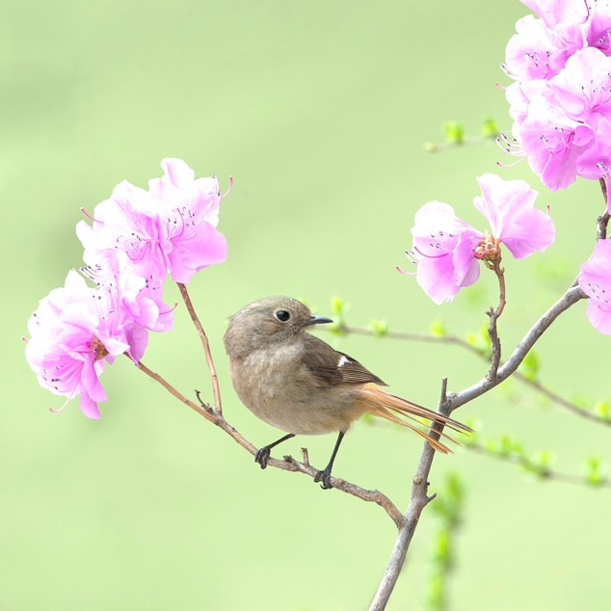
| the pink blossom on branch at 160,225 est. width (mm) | 63 |
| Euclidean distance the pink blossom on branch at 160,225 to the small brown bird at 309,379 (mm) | 126 |
